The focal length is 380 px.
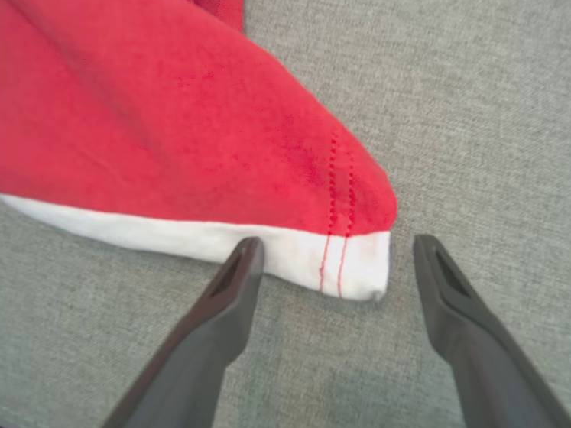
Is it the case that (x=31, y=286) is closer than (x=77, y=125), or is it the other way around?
(x=77, y=125)

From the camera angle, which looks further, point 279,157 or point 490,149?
point 490,149

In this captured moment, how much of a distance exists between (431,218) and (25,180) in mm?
123

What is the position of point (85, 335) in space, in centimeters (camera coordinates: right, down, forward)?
(-6.8, 4.1, 13.5)

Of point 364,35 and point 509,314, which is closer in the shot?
point 509,314

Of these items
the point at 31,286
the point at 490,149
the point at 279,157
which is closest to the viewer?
the point at 279,157

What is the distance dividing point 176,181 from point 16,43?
2.85 inches

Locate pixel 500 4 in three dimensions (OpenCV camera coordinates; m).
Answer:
(0.079, -0.078, 0.132)

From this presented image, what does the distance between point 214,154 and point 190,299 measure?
53 mm

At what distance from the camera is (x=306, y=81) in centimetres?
13.5

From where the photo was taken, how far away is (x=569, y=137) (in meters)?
0.116

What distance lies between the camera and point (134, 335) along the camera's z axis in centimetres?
13.1

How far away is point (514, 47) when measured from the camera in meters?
0.126

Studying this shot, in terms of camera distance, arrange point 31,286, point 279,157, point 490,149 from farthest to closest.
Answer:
point 31,286 → point 490,149 → point 279,157

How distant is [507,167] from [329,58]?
7.2 cm

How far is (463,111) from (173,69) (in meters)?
0.092

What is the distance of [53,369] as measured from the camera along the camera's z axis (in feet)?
0.445

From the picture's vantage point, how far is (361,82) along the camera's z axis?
0.431 ft

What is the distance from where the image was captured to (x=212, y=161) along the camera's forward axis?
102mm

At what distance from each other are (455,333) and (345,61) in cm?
10.0

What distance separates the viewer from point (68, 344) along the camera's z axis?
0.445 feet

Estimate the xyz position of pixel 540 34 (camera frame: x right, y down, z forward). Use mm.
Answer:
(91, -65, 126)

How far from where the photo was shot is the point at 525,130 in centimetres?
11.8
